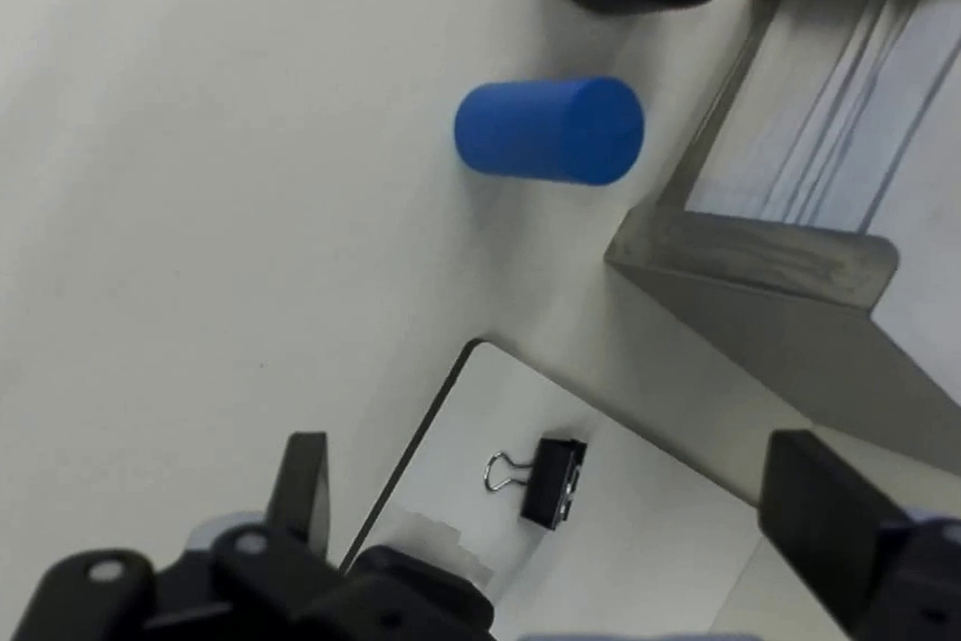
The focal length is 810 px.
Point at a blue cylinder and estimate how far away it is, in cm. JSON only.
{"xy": [542, 130], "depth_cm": 23.3}
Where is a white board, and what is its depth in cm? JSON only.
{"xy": [631, 573], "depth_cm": 37.3}
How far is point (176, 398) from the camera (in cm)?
26.0
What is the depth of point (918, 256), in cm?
24.2
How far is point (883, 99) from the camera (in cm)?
25.4
